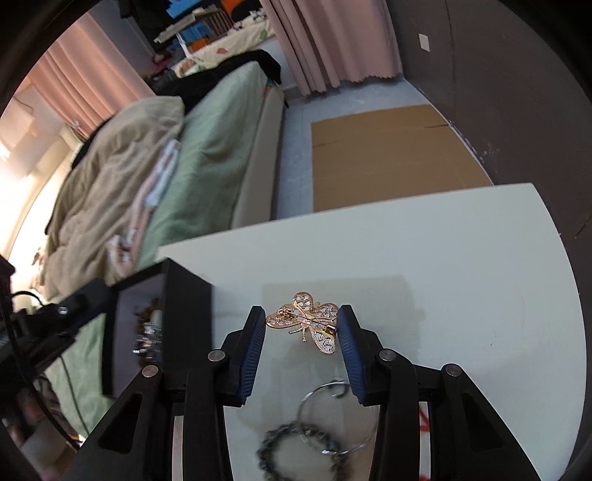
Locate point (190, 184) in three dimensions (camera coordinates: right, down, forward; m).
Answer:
(-0.197, -0.129, 0.367)

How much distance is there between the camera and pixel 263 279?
0.184 meters

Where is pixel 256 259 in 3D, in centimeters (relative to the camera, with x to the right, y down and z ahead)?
(-3.7, 0.4, 19.7)

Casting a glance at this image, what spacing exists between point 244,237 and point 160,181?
0.291 meters

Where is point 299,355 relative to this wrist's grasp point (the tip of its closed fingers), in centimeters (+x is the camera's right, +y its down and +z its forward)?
(-0.1, 3.2, 1.6)

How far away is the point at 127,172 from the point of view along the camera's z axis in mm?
359

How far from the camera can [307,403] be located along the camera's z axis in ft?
0.418

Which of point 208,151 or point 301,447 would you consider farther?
point 208,151

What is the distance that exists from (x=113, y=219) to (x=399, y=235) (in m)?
0.445

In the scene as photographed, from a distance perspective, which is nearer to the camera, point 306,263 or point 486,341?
point 486,341

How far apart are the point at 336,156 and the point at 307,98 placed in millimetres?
750

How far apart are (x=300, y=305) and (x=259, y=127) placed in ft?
2.503

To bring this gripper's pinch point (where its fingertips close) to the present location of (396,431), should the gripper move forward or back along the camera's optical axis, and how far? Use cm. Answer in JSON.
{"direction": "back", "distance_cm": 8.8}

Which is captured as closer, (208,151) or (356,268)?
(356,268)

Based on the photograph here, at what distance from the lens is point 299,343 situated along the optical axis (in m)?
0.149

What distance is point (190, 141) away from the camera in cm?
44.3

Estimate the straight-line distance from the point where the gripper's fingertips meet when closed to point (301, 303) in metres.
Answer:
0.009

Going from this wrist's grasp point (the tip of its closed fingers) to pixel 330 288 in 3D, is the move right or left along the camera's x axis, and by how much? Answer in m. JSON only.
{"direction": "right", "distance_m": 0.021}

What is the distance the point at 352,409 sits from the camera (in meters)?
0.116

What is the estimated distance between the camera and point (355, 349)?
0.080 metres

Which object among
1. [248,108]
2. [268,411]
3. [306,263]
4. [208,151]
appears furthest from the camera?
[248,108]

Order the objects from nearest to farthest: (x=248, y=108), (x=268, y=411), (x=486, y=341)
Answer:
(x=486, y=341)
(x=268, y=411)
(x=248, y=108)

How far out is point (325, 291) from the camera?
16.1 cm

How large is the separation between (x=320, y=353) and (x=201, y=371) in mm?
95

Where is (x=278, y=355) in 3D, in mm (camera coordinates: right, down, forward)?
(-14, 71, 150)

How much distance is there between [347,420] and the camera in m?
0.113

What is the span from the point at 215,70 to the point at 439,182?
104.0cm
